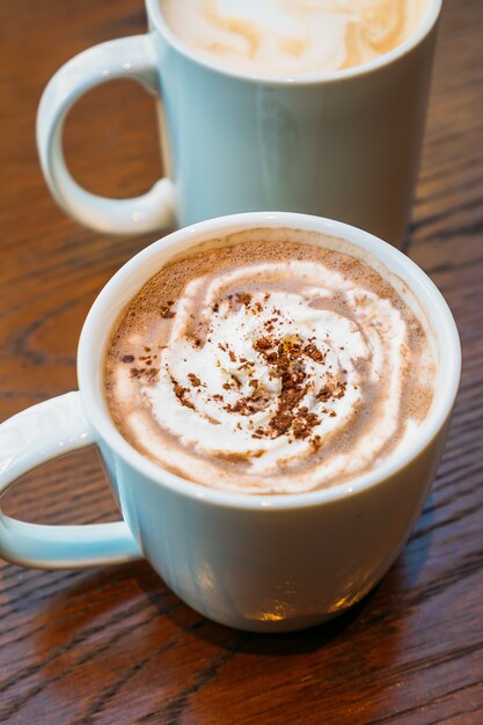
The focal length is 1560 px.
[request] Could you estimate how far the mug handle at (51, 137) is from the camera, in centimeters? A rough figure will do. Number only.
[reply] 49
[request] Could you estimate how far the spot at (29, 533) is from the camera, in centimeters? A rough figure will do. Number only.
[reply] 41
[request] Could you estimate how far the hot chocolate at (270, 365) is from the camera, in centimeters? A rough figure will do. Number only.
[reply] 40
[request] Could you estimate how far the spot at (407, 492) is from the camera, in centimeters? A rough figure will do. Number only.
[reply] 37
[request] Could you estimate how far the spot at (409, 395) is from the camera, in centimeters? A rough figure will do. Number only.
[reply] 39
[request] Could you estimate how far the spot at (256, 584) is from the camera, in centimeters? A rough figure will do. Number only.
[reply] 38
